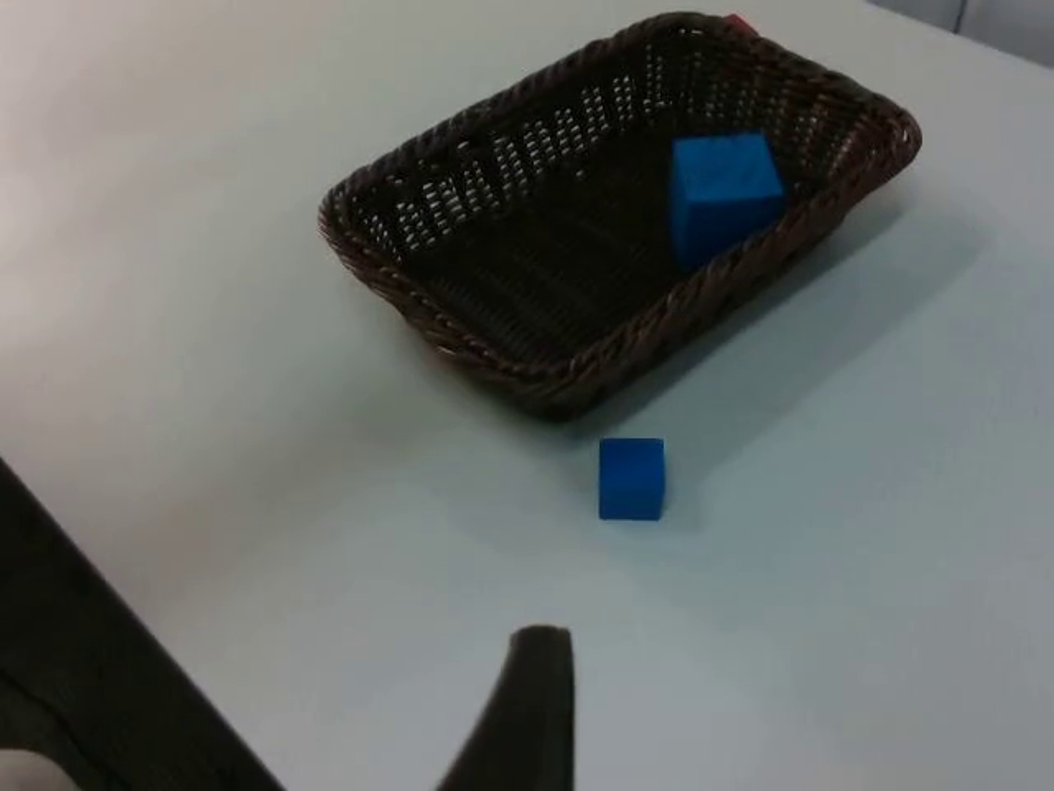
**Question:** Which object has less sideways clearance from the picture's left border, the wicker weave or the small blue cube at 727,190?
**Answer:** the wicker weave

**Question:** After turning the printed photo 360 degrees, which side of the wicker weave is the small blue cube at 727,190 on, right or left?
**Answer:** right

**Question:** A tally swapped the sizes of the two items. Which item, the small blue block at 631,462 or the wicker weave, did it record as the large one?
**Answer:** the small blue block

**Question:** Suppose the gripper picks items starting from the bottom of the frame and working up. Which of the wicker weave or the small blue block at 631,462 does it pick second?
**Answer:** the wicker weave

